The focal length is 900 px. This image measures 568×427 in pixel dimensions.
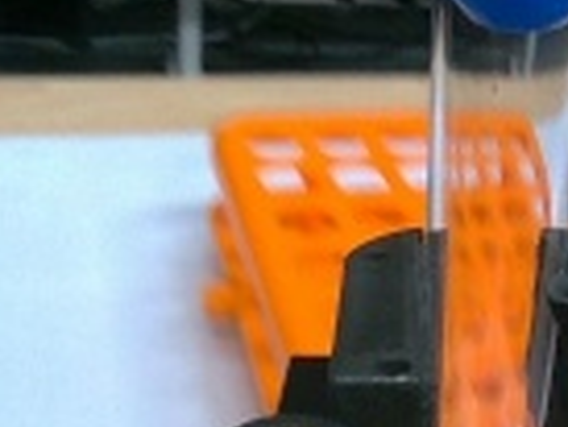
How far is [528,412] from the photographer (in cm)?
8.1

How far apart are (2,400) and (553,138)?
0.718 ft

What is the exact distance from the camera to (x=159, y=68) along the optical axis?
194.2cm

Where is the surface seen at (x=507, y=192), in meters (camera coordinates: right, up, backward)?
(0.019, 0.002, -0.074)

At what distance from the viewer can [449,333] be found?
8.0 centimetres

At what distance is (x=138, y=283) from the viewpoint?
0.307 metres

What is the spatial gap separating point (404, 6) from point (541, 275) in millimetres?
2350

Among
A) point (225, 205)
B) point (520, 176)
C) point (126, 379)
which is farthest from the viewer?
point (225, 205)

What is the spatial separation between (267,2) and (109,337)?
2049 mm

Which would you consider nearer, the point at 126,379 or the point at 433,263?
the point at 433,263

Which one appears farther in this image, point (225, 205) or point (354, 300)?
point (225, 205)

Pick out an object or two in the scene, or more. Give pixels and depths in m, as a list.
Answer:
- orange rack (354, 196): 0.273 m
- tube (491, 259): 0.077 m

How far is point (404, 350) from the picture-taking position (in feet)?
0.269

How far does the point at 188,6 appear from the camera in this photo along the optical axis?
5.649ft

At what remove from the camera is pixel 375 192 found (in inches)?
10.89

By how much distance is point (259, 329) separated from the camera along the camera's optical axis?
25.3cm

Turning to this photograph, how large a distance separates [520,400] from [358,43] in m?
2.086

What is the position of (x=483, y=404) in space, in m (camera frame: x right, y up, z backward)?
(0.019, -0.018, -0.081)
